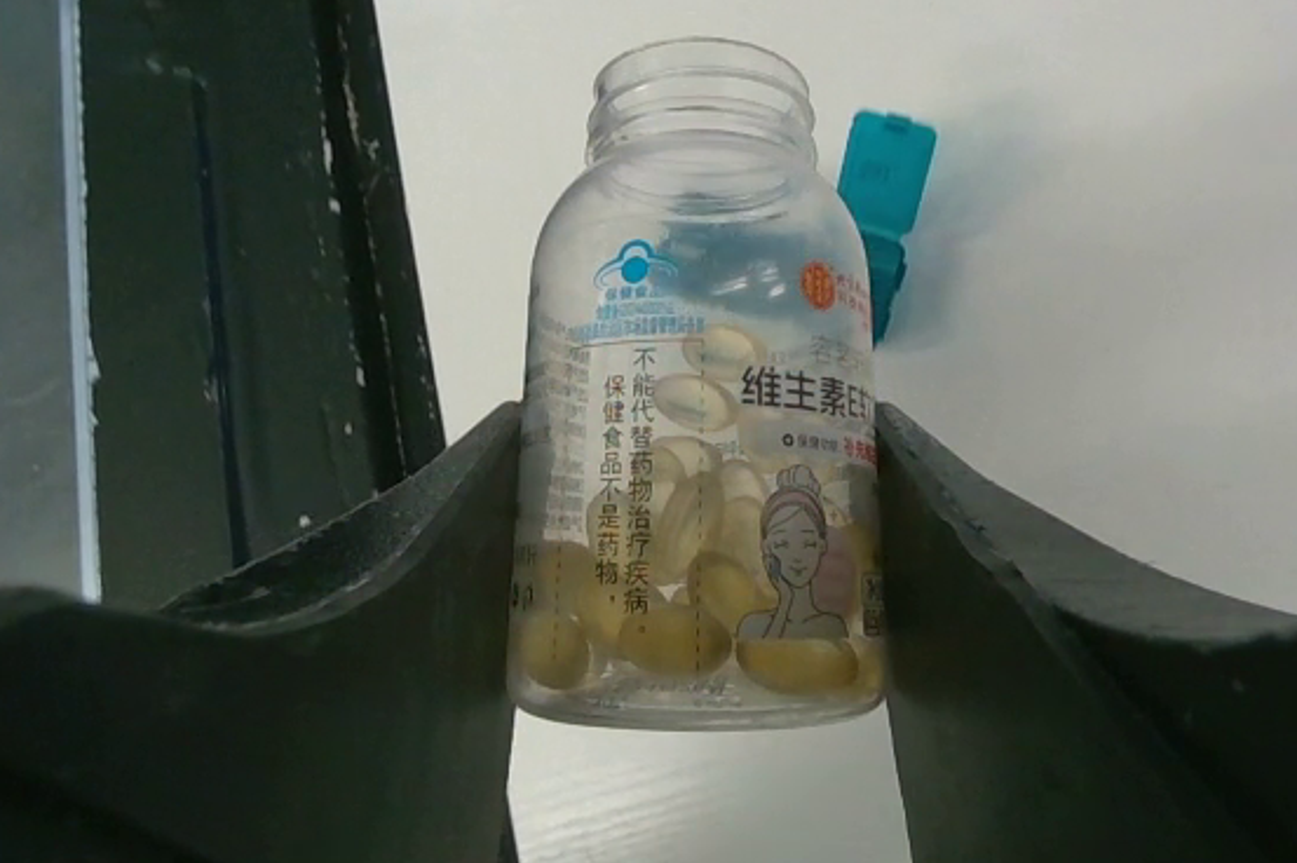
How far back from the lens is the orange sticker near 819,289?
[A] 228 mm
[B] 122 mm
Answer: B
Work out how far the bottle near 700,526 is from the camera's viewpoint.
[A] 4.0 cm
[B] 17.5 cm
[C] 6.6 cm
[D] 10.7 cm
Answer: D
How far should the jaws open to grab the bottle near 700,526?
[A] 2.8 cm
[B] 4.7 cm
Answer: B
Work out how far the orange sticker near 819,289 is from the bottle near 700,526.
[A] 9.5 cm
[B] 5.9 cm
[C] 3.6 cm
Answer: C
